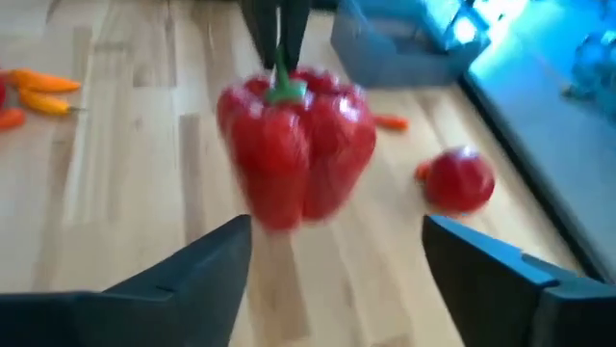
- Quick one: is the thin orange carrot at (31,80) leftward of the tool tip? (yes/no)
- Yes
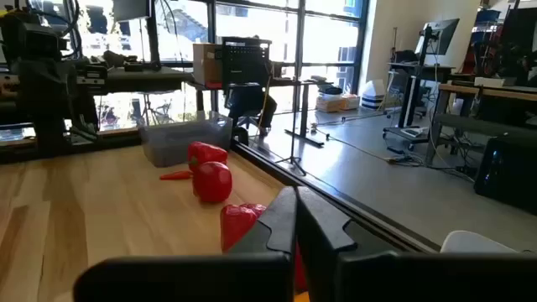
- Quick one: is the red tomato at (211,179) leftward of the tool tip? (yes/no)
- Yes
